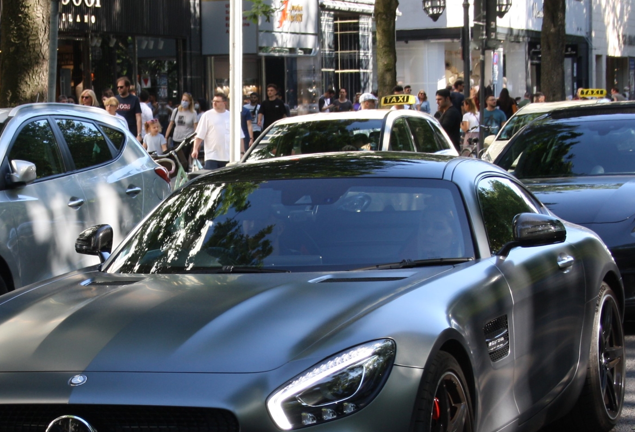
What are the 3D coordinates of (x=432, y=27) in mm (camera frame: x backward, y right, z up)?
(-51137, 4066, 6704)

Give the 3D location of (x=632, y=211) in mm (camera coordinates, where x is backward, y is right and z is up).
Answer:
(-10488, 2284, 32)

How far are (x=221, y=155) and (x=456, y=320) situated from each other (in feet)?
54.9

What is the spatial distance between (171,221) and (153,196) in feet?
19.4

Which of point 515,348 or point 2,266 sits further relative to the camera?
point 2,266

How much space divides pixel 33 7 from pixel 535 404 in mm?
10851

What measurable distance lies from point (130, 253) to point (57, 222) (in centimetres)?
473

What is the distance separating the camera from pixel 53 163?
1110cm

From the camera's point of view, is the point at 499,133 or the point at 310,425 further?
the point at 499,133

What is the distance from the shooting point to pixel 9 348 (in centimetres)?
490

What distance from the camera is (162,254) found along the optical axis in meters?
6.03

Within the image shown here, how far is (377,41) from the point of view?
2619 cm

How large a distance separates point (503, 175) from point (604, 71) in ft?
208

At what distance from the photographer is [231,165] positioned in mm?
6697

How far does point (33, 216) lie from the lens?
10473 mm

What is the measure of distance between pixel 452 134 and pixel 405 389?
1948 centimetres

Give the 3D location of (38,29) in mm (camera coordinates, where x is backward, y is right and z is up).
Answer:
(-15658, -3096, 2074)

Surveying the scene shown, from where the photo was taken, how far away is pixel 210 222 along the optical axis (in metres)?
6.12

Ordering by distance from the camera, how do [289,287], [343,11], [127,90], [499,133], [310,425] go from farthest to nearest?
[343,11] > [127,90] > [499,133] > [289,287] > [310,425]

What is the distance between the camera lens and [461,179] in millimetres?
6217

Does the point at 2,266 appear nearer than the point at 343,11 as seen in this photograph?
Yes

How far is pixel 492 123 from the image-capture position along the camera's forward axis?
27777mm

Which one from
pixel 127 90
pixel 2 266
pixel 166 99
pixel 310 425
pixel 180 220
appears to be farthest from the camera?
pixel 166 99
